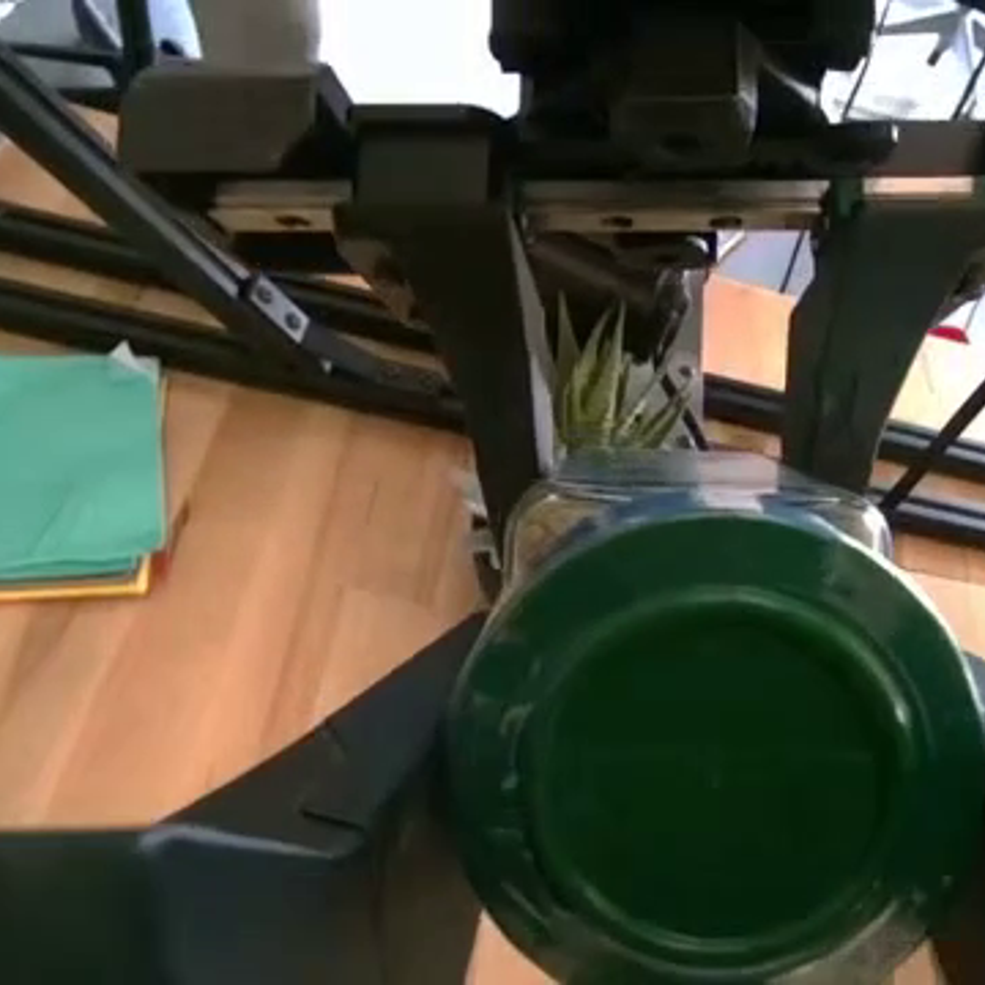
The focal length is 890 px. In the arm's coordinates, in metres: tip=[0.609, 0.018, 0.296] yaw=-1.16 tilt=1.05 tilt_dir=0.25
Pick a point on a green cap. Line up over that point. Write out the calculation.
Green cap: at (718, 753)
Going straight down, the gripper lands at: (689, 643)
Gap right in the image ~ -0.009 m (measured parallel to the ground, though from here the point appears right of the landing spot)
Gap up in the image ~ -0.025 m
Image right, in the arm's axes = (cos(yaw), sin(yaw)) = (cos(-1.16), sin(-1.16)) = (0.399, -0.917)
Image up, in the arm's axes = (-sin(yaw), cos(yaw)) = (0.917, 0.399)
Move = gap right * image right + gap up * image up = -0.009 * (0.399, -0.917) + (-0.025) * (0.917, 0.399) = (-0.027, -0.002) m
New position = tip + move = (0.609, 0.018) + (-0.027, -0.002) = (0.582, 0.016) m
Distance to move = sqrt((-0.027)**2 + (-0.002)**2) = 0.027 m
Lined up already (within 0.02 m)? 0.027 >= 0.02, so no
